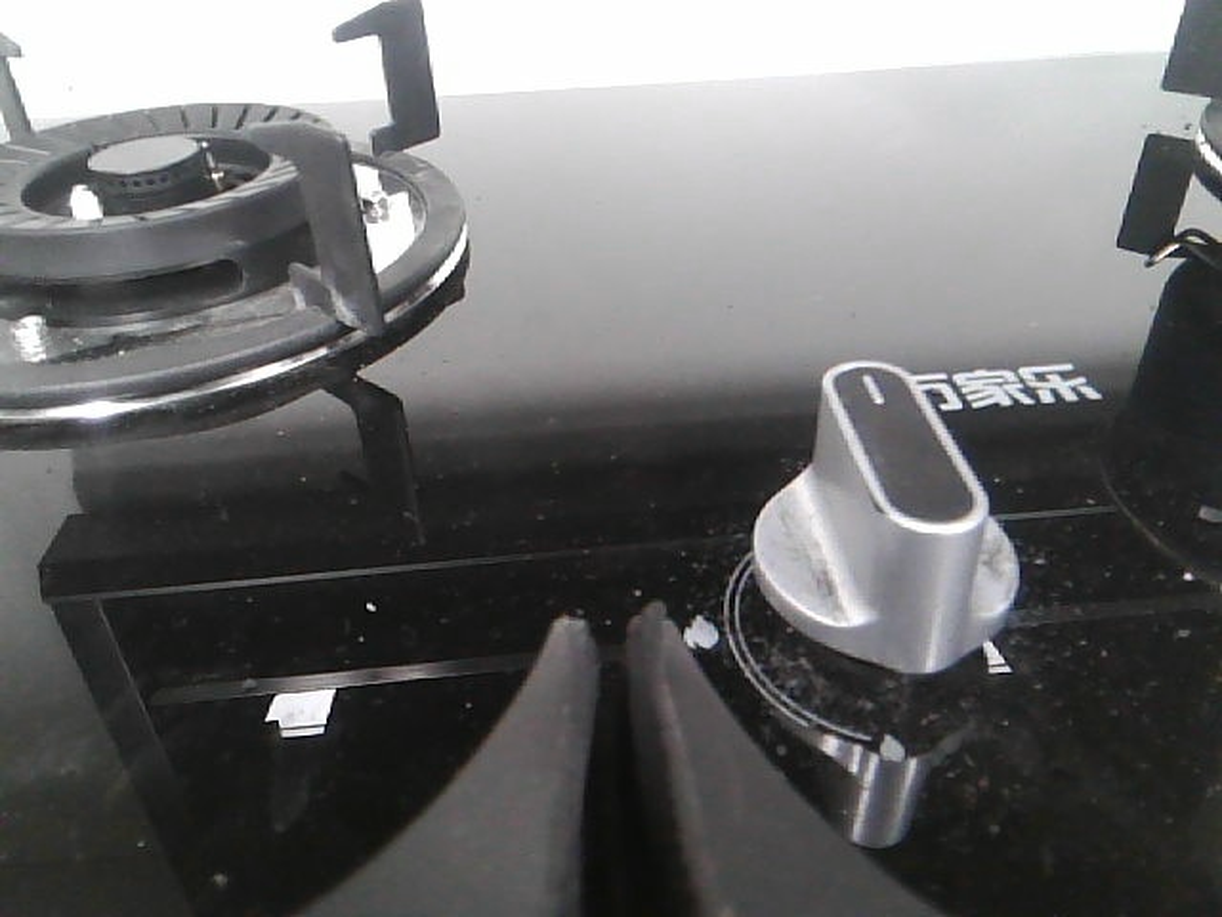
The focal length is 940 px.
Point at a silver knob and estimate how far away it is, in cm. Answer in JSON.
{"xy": [884, 558], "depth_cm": 13.9}
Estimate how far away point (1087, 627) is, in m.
0.17
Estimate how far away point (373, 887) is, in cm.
5.8
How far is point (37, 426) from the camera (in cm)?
24.5
